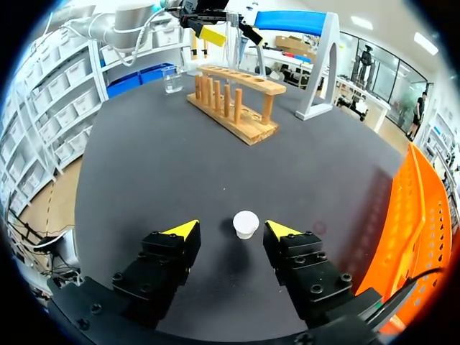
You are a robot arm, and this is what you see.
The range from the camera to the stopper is 12 centimetres.
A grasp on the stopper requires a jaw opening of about 2 centimetres.
